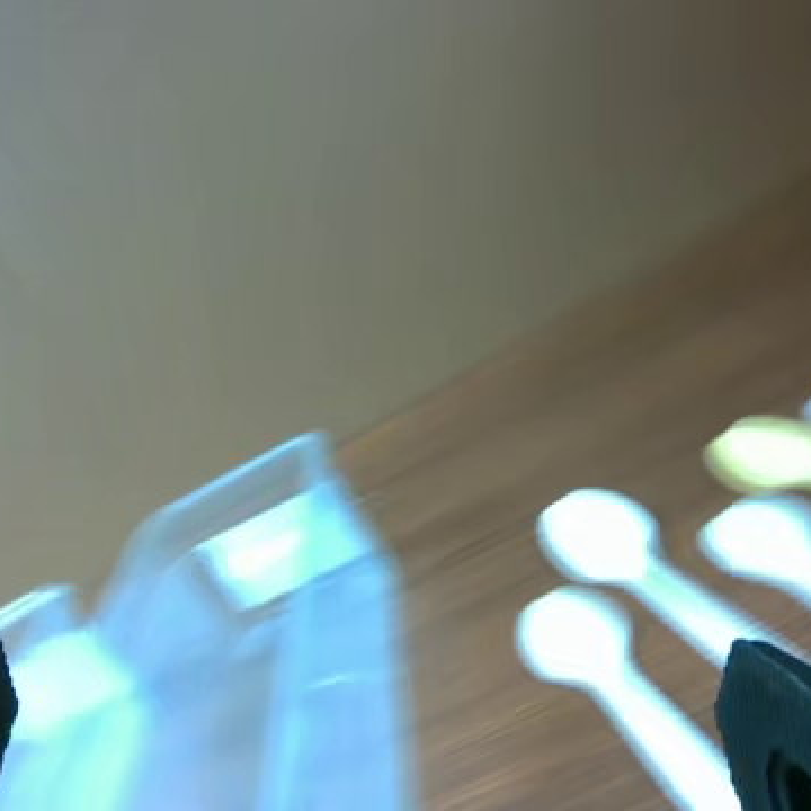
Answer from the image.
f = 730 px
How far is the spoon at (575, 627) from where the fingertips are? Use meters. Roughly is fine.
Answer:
About 0.26 meters from the spoon at (575, 627).
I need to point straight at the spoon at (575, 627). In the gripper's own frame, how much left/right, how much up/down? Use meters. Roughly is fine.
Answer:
The gripper should go 0.09 meters to the right and 0.16 meters down.
